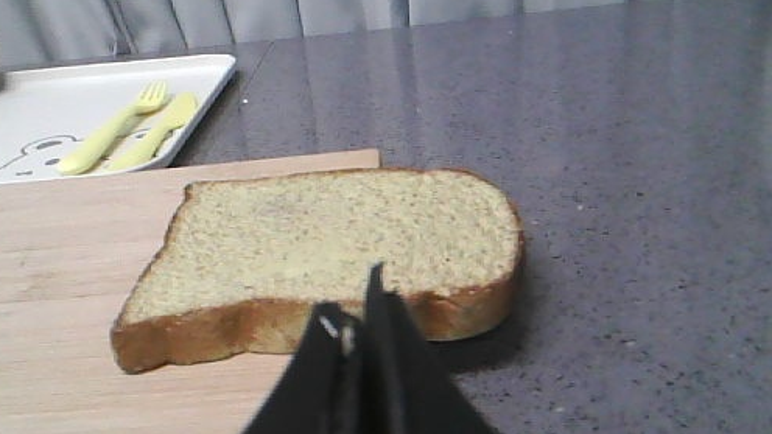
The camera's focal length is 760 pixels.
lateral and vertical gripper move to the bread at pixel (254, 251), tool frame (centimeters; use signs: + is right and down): [-3.9, 6.8]
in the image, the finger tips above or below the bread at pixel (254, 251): below
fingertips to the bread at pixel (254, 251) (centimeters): 17.8
